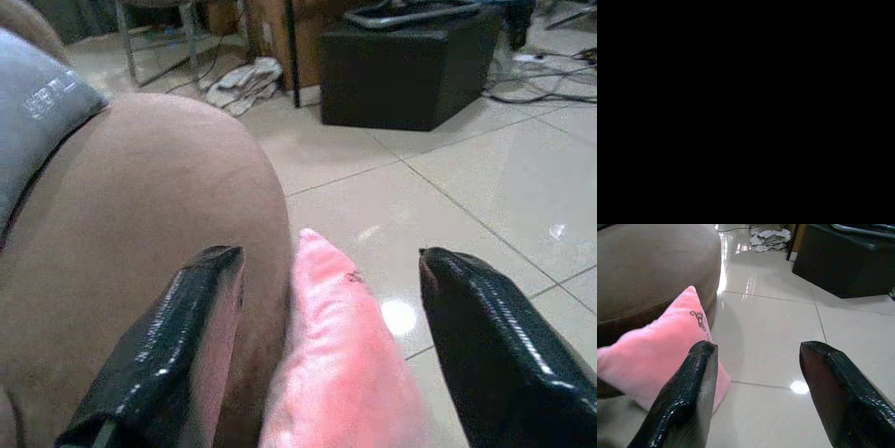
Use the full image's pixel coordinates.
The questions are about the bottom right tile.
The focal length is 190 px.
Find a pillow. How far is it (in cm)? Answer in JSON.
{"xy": [657, 354], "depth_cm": 37.5}
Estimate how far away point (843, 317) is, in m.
0.974
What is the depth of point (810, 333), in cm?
88.4
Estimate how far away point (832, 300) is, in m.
1.069
